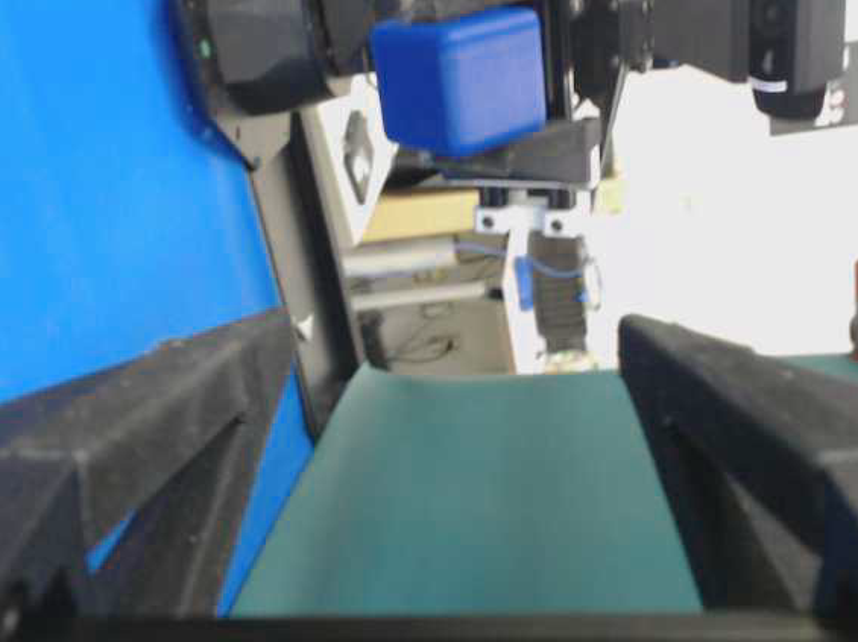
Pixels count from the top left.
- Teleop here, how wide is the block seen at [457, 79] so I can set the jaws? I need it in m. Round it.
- roughly 0.05 m
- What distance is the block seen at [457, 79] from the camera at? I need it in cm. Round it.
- Roughly 29 cm from the viewpoint.
